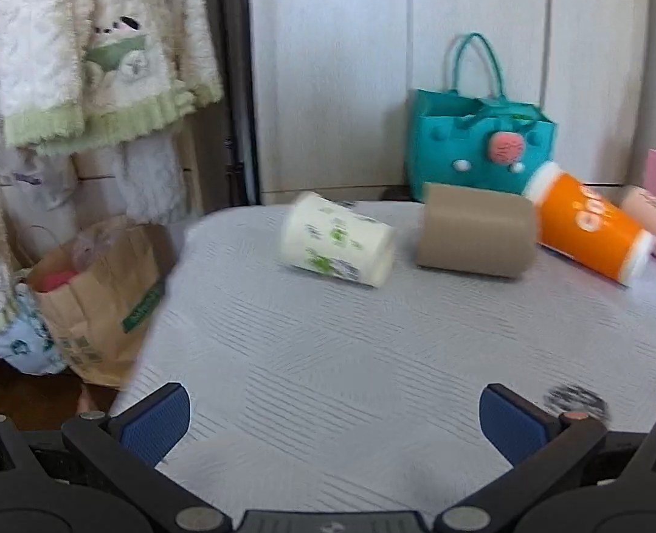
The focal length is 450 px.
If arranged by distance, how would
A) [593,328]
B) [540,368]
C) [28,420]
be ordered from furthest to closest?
[28,420] → [593,328] → [540,368]

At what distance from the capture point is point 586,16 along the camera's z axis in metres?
0.877

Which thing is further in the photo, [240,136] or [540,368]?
[240,136]

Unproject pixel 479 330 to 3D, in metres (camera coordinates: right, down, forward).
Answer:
(0.117, 0.049, 0.335)

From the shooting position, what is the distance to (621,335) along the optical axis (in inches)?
12.62

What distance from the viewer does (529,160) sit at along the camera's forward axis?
2.773 feet

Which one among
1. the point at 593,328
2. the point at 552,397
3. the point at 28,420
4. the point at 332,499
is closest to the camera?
the point at 332,499

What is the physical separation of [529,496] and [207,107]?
1.246 meters

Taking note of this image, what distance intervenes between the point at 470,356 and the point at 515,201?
0.152 meters

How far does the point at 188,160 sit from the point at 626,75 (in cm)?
120.0

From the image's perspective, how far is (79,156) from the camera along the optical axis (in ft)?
3.560

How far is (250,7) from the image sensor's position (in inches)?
32.03

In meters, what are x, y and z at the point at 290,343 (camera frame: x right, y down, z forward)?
(-0.027, 0.055, 0.325)

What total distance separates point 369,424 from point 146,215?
0.893 metres

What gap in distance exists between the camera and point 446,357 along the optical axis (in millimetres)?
310

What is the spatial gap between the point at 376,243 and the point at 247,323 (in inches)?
4.65

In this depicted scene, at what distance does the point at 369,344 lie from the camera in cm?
32.3

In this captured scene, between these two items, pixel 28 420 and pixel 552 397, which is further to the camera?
pixel 28 420

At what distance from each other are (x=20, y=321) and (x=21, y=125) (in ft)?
2.016

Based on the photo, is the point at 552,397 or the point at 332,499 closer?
the point at 332,499

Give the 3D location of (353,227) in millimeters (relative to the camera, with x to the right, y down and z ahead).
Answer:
(21, -32, 366)

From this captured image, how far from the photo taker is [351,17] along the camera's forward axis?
2.836ft

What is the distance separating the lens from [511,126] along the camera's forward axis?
2.663 ft
